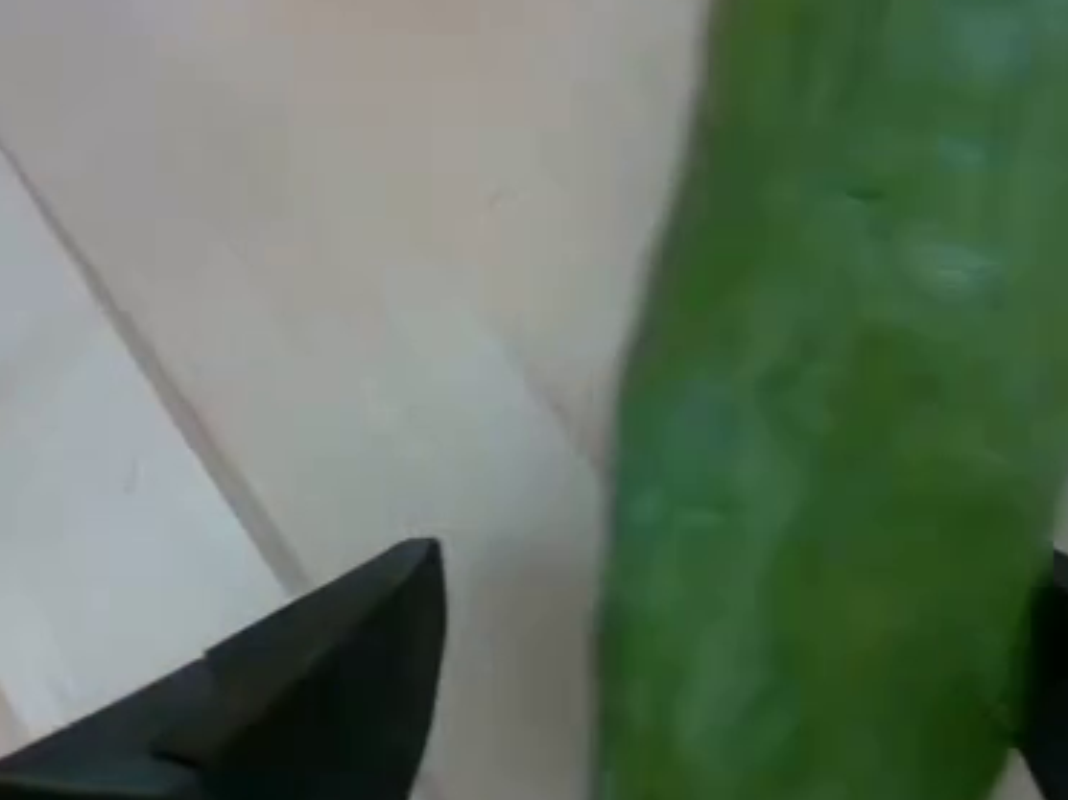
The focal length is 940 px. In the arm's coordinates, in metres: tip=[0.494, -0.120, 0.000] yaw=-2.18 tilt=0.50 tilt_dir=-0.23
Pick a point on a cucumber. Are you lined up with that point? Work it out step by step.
Cucumber: pixel (876, 415)
Where the gripper would land: (711, 587)
Gap right in the picture ≈ 0.018 m
Gap up in the picture ≈ 0.018 m
Picture right, in the arm's axes = (cos(yaw), sin(yaw)) = (cos(-2.18), sin(-2.18)) = (-0.572, -0.820)
Picture up, in the arm's axes = (-sin(yaw), cos(yaw)) = (0.820, -0.572)
Move = gap right × picture right + gap up × picture up = 0.018 × (-0.572, -0.820) + 0.018 × (0.820, -0.572) = (0.004, -0.025) m
New position = tip + move = (0.494, -0.120) + (0.004, -0.025) = (0.498, -0.145) m
Distance to move = √(0.004² + (-0.025)²) = 0.025 m
Lined up (within 0.02 m)? 0.025 ≥ 0.02, so no
